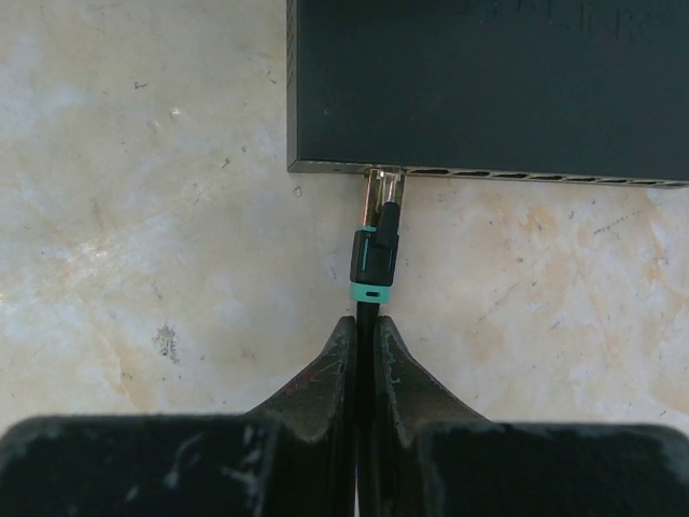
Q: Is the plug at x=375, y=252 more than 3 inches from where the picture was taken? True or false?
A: True
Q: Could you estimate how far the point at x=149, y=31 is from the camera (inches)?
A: 5.3 inches
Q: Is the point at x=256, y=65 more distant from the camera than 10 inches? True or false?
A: False
